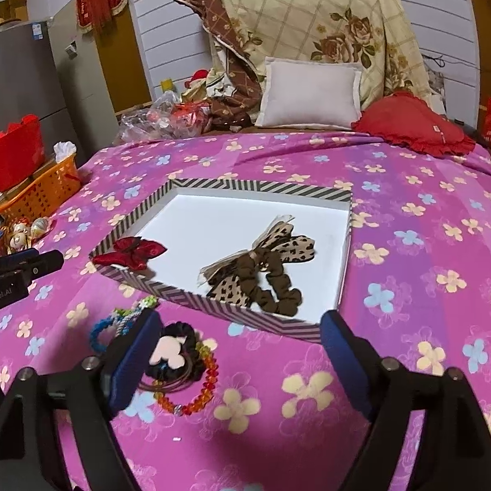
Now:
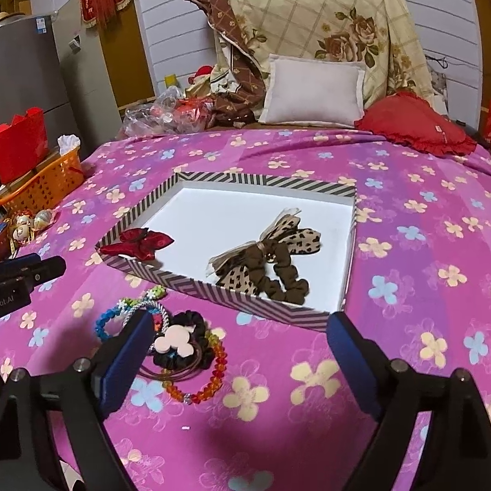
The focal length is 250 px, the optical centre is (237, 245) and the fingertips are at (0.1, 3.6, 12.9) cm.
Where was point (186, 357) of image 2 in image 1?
[177, 369]
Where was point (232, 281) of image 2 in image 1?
[224, 291]
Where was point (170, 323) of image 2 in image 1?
[161, 334]
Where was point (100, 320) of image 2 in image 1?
[94, 330]
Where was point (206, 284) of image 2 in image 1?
[196, 295]
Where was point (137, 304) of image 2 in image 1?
[129, 314]
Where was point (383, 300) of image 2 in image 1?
[379, 309]
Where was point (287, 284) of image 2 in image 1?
[279, 294]
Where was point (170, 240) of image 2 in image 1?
[162, 248]
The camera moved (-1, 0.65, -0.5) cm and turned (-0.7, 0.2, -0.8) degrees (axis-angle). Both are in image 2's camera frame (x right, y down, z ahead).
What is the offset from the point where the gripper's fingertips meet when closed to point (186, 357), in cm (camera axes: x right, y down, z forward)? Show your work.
Same point in image 1: (177, 369)
Lens distortion: too large to triangulate
Depth ≈ 20.2 cm
Right of the camera ≈ -4.5 cm
Down from the camera ≈ 9.9 cm
Offset = (right, down, depth) - fingertips = (-4.5, 9.9, 20.2) - (0.1, 3.6, 12.9) = (-4.6, 6.3, 7.3) cm
Between the fingers? no
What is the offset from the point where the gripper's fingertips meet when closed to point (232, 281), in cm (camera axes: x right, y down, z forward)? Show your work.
Same point in image 1: (224, 291)
Lens distortion: small
With the camera's turn undone = (224, 291) rotated by (0.7, -0.2, 0.8) degrees = (223, 288)
Disparity in x = 223 - 232 = -9 px, too small to triangulate
Depth ≈ 27.2 cm
Right of the camera = (x - centre x) · depth / focal length = (232 - 237) · 27.2 / 250 = -0.5 cm
Down from the camera = (y - centre y) · depth / focal length = (281 - 245) · 27.2 / 250 = 3.9 cm
Offset = (right, down, depth) - fingertips = (-0.5, 3.9, 27.2) - (0.1, 3.6, 12.9) = (-0.6, 0.3, 14.3) cm
Between the fingers? no
